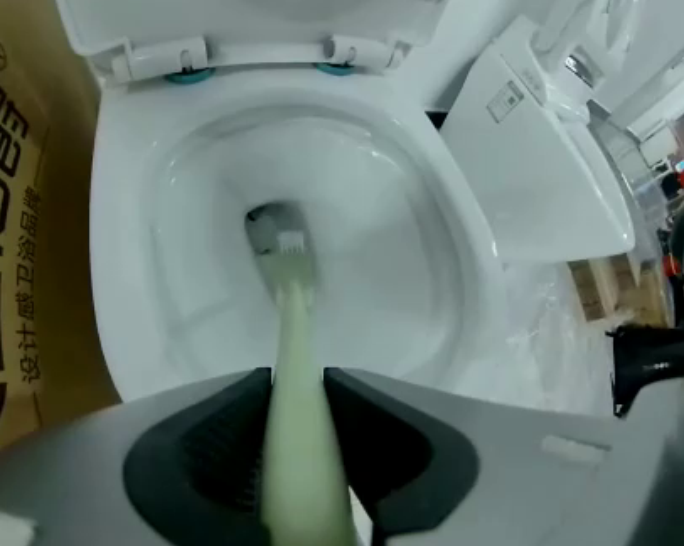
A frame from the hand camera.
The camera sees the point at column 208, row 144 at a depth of 23 centimetres.
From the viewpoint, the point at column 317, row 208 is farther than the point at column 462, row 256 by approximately 12 centimetres.
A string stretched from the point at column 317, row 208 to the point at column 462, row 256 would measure 21 centimetres.
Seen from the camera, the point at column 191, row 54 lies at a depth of 15 centimetres.
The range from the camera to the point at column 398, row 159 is 29 centimetres.
